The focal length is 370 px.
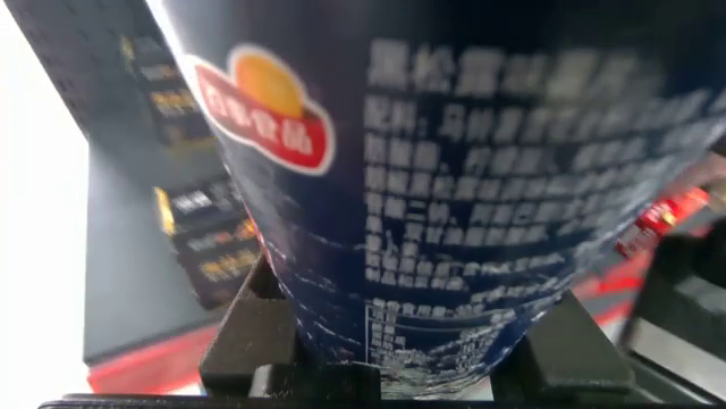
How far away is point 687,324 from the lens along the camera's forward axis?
50.0cm

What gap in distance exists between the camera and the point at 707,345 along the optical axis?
0.472m

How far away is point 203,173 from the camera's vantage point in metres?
0.371

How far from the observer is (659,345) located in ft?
1.614

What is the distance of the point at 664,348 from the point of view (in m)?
0.488
